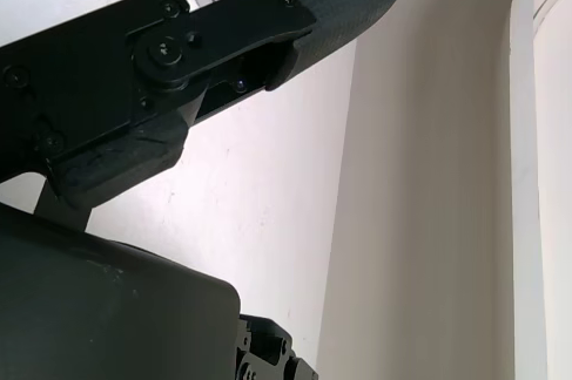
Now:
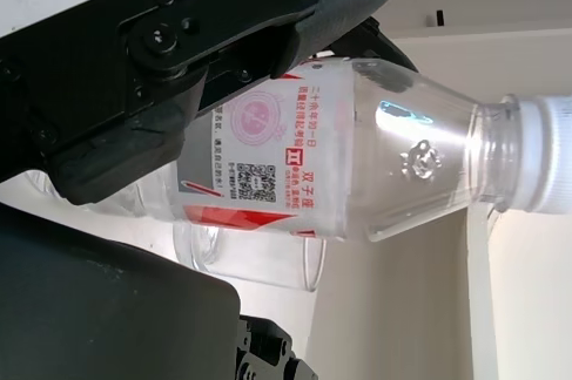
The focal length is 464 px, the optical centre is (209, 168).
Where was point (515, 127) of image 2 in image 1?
out of view
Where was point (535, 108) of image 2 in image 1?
out of view
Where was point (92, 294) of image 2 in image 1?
on the gripper
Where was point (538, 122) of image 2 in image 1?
out of view
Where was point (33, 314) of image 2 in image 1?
on the gripper
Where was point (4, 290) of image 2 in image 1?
on the gripper
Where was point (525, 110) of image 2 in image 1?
out of view
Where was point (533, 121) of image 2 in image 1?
out of view
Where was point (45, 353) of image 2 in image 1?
on the gripper
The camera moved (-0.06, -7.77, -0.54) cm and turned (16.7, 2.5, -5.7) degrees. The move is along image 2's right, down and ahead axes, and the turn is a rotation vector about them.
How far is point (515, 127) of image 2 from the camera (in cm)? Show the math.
Match in image 1: out of view, so can't triangulate
Estimated depth ≈ 12.0 cm
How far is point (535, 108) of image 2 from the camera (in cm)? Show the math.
Match in image 1: out of view, so can't triangulate
Estimated depth ≈ 11.9 cm
